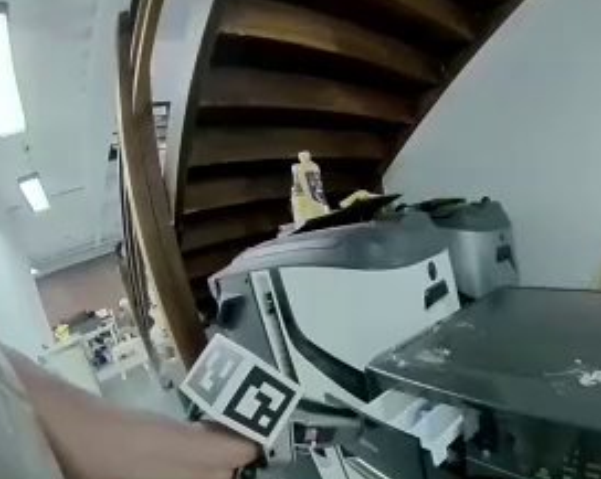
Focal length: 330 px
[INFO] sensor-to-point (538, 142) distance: 1.4 m
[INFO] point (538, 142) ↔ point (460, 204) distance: 0.6 m
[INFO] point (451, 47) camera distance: 1.7 m
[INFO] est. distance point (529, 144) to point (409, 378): 1.6 m
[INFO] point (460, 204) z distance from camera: 1.4 m
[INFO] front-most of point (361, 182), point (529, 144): point (529, 144)
